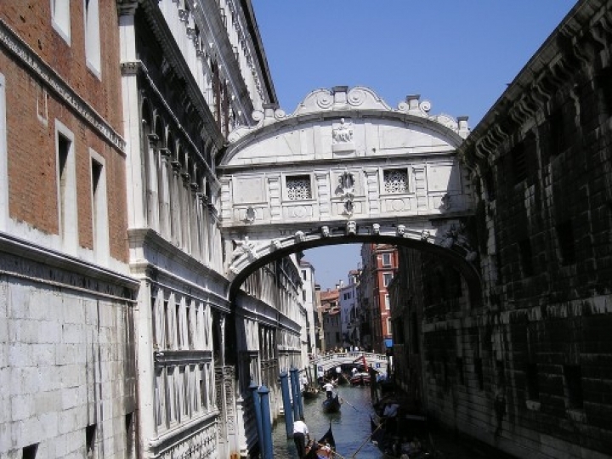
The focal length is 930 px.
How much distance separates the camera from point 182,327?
16.3 metres

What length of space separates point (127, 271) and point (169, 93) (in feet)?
14.8

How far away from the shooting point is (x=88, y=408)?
1048cm

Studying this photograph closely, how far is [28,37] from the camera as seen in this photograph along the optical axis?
30.1 feet

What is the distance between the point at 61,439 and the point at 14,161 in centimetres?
289

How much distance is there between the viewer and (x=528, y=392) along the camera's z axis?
18.2 m

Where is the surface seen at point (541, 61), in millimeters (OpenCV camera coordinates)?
(3920, -2790, 15414)

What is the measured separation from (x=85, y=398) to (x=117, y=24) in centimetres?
574

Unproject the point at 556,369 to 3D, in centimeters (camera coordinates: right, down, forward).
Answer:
(437, 244, 1620)

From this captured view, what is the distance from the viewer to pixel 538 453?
17625 mm

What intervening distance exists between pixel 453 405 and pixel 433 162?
7587 mm

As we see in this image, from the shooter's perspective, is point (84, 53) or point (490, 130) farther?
point (490, 130)

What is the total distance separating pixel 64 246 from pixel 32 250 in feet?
4.96

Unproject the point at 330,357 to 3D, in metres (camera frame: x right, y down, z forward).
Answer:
(1.92, 10.16, 73.62)

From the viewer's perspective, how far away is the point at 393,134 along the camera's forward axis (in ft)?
72.8

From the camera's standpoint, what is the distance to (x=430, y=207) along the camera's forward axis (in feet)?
72.2

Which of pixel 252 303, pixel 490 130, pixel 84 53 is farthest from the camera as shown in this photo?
pixel 252 303

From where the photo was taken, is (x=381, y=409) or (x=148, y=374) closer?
(x=148, y=374)

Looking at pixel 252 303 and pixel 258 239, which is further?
pixel 252 303

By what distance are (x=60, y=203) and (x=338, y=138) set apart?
1253cm

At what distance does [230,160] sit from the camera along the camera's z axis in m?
22.2

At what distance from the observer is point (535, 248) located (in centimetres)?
1725

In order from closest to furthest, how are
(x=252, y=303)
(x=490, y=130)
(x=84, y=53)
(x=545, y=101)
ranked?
(x=84, y=53) → (x=545, y=101) → (x=490, y=130) → (x=252, y=303)
